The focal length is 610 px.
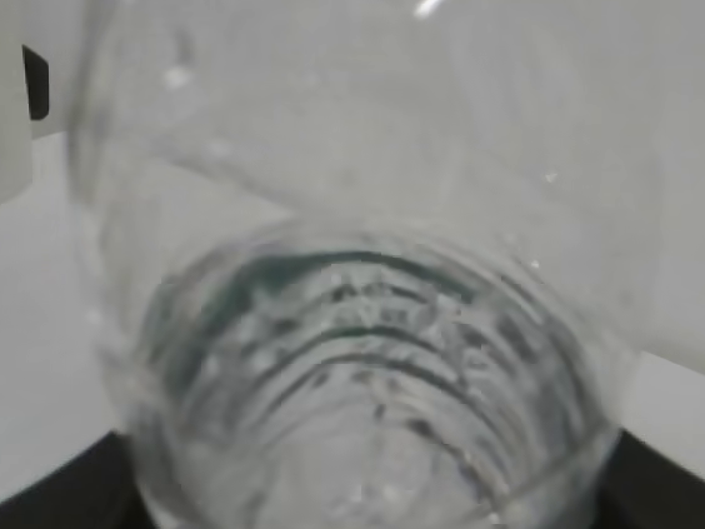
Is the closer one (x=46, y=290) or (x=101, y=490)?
(x=101, y=490)

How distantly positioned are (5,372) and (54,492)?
1.415 feet

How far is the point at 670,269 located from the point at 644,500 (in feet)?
1.341

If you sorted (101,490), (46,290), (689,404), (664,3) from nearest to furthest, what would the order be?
1. (101,490)
2. (664,3)
3. (689,404)
4. (46,290)

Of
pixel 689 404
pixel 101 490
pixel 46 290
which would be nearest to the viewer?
pixel 101 490

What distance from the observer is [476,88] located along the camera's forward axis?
37.8 cm

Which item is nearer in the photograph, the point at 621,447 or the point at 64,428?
the point at 621,447

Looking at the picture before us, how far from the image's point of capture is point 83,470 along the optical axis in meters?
0.080

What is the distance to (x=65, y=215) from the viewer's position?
64.7 centimetres

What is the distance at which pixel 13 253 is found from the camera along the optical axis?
0.585 meters

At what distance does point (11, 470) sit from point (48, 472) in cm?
2.2

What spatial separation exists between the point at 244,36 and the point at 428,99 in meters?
0.124

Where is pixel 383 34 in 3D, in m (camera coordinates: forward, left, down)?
(0.378, -0.019, -0.143)

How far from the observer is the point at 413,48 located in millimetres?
376

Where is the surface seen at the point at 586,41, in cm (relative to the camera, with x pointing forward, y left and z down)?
(36.4, -14.1, -13.4)

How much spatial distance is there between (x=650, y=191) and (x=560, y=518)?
0.373 meters

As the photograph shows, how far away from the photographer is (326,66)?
0.386 metres

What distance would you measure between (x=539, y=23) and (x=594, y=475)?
1.115 feet

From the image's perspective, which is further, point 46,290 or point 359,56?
point 46,290

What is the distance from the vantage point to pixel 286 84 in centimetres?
39.2

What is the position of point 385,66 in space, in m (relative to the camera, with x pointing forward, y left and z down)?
(0.381, -0.021, -0.124)

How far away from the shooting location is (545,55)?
367 millimetres

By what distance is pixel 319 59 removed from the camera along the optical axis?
15.18 inches
